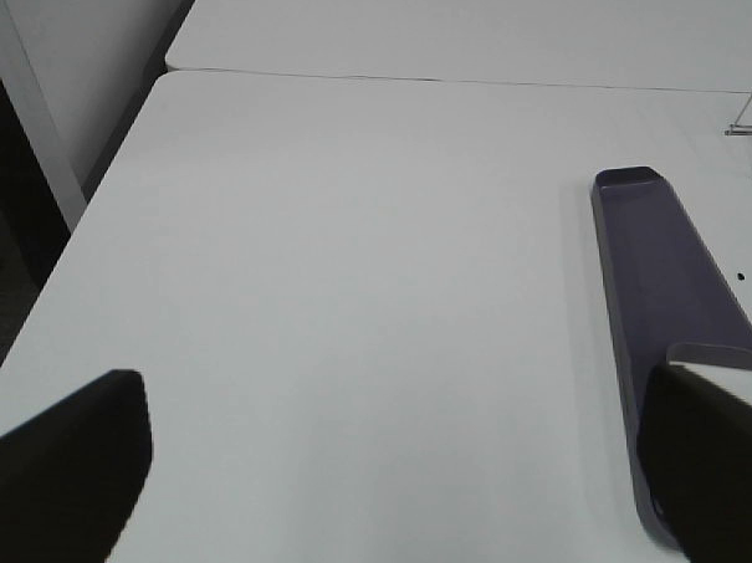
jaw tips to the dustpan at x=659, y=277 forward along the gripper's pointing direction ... 32.9 cm
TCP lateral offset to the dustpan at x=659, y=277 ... right 20.7 cm
